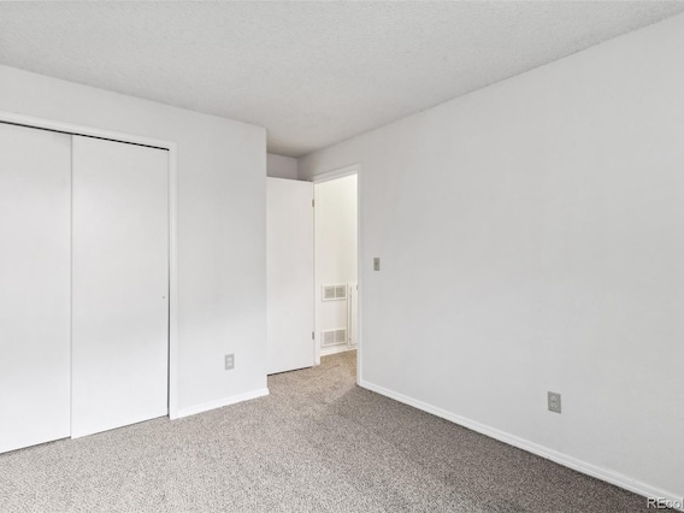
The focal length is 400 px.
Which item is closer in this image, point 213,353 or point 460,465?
point 460,465

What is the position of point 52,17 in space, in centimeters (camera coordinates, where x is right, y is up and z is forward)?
(-139, 115, 191)

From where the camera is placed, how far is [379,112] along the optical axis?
3.19 metres

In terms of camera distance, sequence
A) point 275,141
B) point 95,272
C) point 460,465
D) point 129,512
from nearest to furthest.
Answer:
point 129,512
point 460,465
point 95,272
point 275,141

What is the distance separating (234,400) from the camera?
3319mm

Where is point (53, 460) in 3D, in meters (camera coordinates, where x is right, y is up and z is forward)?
(-1.71, -1.21, 2.36)

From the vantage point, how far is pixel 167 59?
2.32 meters

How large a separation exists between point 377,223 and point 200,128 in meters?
1.66

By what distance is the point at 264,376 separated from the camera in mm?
3523

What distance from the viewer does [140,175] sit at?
2.92 meters

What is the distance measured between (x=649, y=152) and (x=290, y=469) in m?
2.53

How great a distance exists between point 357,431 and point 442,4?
2550 millimetres

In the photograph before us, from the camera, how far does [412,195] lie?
10.7ft

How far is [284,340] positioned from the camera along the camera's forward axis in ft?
13.6

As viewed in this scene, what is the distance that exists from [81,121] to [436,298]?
9.13 feet

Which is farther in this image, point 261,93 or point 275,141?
point 275,141

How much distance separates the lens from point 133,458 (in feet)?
7.87

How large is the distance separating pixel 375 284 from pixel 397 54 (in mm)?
1940

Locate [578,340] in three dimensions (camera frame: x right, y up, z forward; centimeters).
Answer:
(134, -47, 228)

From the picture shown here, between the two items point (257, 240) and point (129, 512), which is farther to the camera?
point (257, 240)

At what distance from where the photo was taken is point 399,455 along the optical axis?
95.4 inches

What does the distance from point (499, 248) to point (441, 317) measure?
699 millimetres

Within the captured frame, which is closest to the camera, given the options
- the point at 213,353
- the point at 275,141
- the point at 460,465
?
the point at 460,465
